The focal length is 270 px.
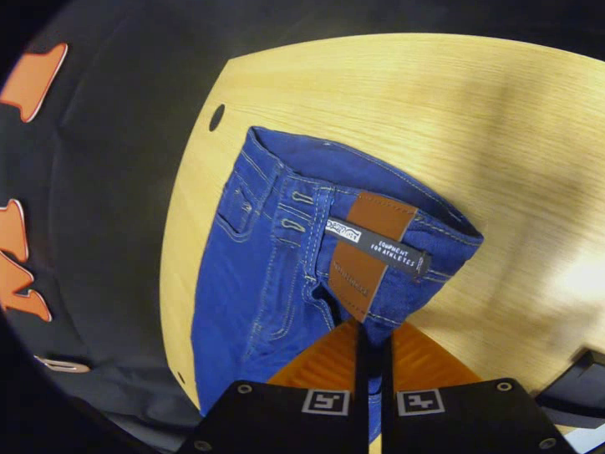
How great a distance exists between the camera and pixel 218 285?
1.072ft

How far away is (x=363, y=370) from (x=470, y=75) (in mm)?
194

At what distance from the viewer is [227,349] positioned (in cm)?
30.9

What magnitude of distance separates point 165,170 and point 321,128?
18.87 inches

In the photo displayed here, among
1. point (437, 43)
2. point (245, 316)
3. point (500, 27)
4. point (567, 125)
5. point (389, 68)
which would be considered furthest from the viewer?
point (500, 27)

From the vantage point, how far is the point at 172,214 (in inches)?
22.66

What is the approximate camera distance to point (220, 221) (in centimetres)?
33.3

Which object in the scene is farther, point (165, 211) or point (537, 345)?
point (165, 211)

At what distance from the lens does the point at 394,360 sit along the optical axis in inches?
3.45

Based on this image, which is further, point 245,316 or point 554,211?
point 245,316

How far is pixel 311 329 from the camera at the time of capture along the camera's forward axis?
0.600 feet

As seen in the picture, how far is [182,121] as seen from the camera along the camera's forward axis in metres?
0.52

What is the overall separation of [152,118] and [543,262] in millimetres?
640

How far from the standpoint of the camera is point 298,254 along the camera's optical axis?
0.626ft

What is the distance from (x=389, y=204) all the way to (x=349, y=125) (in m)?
0.11

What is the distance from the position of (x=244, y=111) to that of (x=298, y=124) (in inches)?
6.04

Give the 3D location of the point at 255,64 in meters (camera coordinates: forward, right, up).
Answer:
(0.366, -0.098, 0.296)

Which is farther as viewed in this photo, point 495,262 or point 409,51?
point 409,51

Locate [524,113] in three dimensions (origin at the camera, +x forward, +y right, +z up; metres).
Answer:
(0.097, 0.119, 0.072)

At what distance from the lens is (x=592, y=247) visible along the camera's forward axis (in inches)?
2.80

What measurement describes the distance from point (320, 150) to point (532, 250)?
0.17 m

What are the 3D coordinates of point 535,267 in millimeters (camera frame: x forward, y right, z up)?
(95, 113, -27)

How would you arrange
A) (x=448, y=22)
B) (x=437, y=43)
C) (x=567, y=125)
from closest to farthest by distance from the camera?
1. (x=567, y=125)
2. (x=437, y=43)
3. (x=448, y=22)
